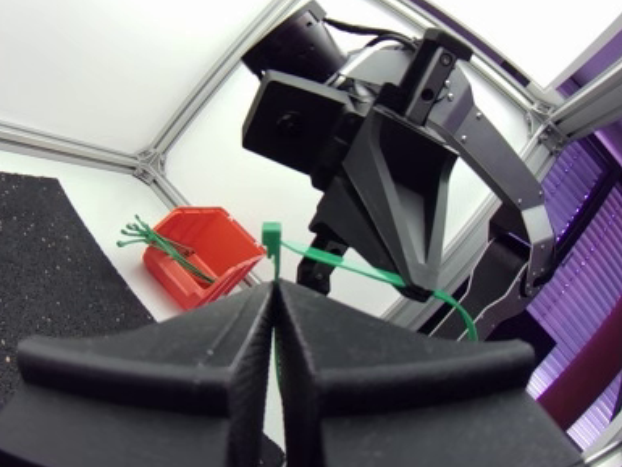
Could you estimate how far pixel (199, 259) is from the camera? 77.0cm
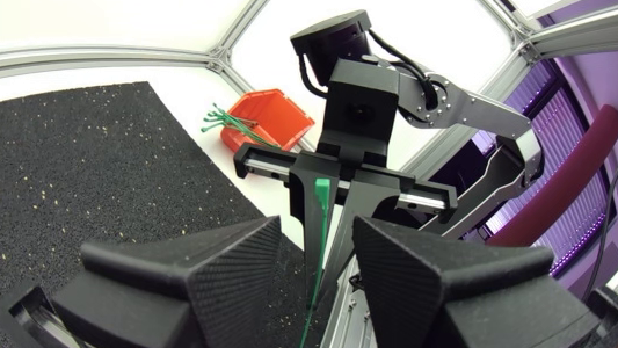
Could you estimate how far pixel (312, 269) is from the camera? 12.9cm
